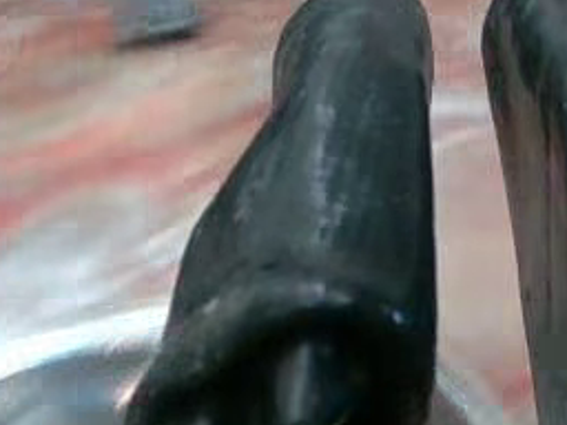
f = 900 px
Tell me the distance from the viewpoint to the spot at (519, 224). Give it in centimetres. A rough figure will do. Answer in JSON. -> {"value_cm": 8}
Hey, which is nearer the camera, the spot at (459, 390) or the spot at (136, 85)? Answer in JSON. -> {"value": "spot at (459, 390)"}
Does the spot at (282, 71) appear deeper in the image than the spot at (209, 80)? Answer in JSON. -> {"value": false}
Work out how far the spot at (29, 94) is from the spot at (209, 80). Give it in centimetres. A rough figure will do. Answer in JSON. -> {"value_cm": 11}
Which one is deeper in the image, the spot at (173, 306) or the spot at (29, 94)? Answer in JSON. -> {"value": "spot at (29, 94)"}
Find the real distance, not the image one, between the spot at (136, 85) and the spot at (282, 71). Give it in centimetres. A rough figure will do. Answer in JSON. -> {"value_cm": 50}
